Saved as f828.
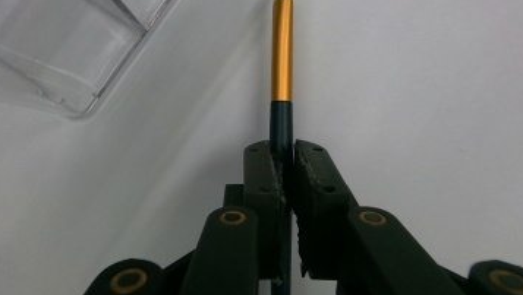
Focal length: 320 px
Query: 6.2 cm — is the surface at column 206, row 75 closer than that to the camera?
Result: no
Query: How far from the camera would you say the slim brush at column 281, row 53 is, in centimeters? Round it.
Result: 9 cm
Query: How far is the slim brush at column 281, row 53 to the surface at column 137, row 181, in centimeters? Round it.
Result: 7 cm
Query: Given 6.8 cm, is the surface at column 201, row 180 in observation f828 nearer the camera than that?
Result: no
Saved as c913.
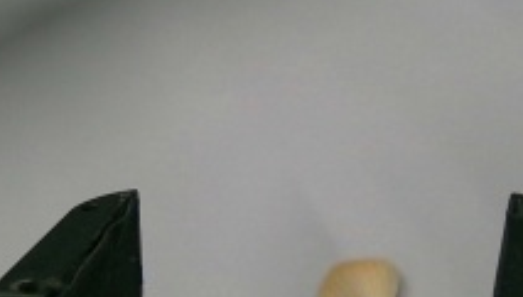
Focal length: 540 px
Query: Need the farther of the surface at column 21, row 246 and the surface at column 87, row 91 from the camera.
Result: the surface at column 87, row 91
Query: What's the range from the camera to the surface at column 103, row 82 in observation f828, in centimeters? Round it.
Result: 12 cm
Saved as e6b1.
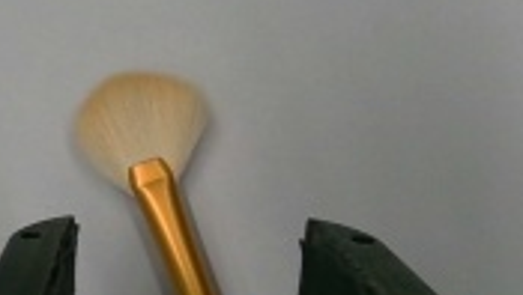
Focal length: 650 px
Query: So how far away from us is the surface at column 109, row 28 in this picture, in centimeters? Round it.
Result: 14 cm
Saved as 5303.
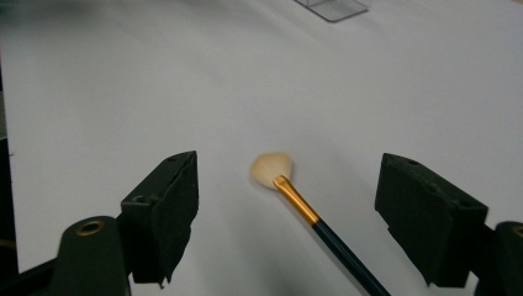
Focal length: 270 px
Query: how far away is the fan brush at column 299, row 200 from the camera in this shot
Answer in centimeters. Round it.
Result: 15 cm
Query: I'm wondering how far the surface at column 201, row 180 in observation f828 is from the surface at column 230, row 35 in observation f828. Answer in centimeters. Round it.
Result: 6 cm
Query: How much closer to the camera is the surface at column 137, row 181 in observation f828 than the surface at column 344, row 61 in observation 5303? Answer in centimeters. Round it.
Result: 12 cm
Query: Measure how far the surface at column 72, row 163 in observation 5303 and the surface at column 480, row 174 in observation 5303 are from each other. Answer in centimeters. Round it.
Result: 27 cm
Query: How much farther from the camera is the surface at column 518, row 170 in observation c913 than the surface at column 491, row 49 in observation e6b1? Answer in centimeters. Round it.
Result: 3 cm
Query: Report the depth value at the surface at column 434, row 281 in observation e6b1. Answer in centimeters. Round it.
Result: 14 cm
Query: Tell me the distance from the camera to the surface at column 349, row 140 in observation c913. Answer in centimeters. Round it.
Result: 22 cm
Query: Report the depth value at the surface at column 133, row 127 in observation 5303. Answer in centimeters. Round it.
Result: 20 cm
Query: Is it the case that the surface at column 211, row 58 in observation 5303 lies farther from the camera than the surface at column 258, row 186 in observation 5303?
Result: yes
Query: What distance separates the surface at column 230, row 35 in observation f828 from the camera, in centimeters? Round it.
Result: 12 cm
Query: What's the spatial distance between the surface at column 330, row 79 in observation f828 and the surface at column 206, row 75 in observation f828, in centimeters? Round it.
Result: 5 cm
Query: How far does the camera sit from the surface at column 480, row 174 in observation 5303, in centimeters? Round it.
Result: 17 cm
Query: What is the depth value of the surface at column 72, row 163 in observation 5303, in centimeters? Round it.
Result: 19 cm
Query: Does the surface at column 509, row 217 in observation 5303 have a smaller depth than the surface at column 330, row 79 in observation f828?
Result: no
